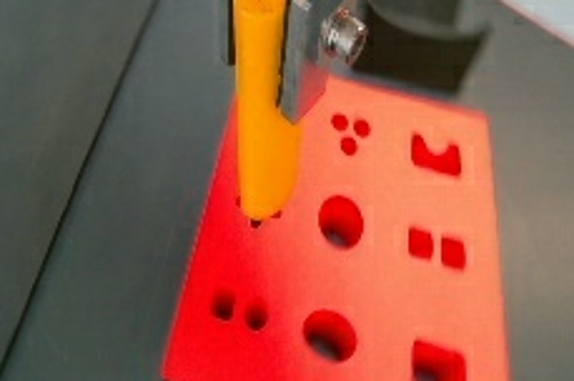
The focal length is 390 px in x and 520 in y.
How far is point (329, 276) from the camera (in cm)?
29.1
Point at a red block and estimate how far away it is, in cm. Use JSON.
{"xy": [364, 317], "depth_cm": 27.9}
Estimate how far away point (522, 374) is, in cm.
30.8
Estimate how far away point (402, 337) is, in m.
0.273
